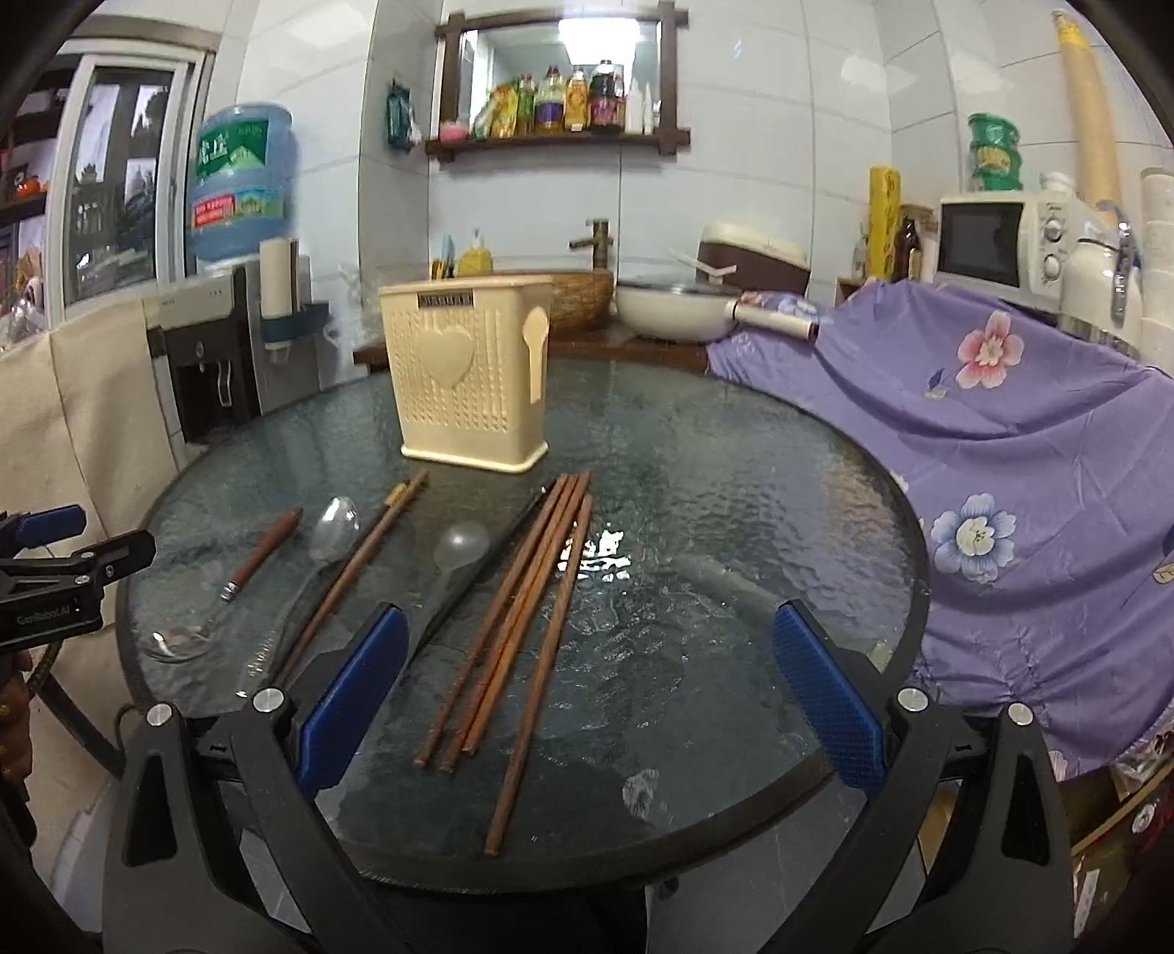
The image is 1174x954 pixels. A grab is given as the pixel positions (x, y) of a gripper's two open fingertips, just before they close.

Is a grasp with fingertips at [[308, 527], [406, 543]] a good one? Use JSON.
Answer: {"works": true}

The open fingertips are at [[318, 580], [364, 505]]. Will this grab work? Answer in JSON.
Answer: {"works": true}

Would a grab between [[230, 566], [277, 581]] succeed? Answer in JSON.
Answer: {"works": true}

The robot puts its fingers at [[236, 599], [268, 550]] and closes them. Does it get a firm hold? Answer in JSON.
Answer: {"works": false, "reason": "finger_hits_object"}

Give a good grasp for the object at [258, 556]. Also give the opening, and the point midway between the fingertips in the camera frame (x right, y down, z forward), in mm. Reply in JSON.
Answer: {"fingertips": [[248, 547], [291, 561]], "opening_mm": 50, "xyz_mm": [-220, 56, 252]}

